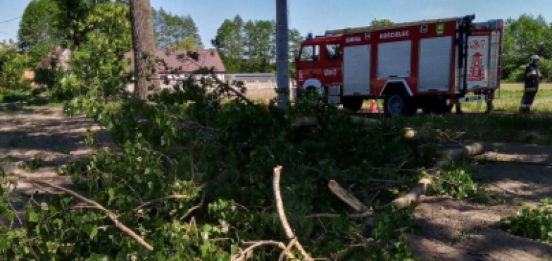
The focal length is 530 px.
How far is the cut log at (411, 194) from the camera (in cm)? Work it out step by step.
Opposite edges: (395, 206), (431, 178)
Physical size ≈ 42.7 cm
Size in the image = √((431 - 395)² + (206 - 178)²) = 46 px
Depth = focal length × physical size / size in the image = 530 × 42.7 / 46 = 492.0 cm
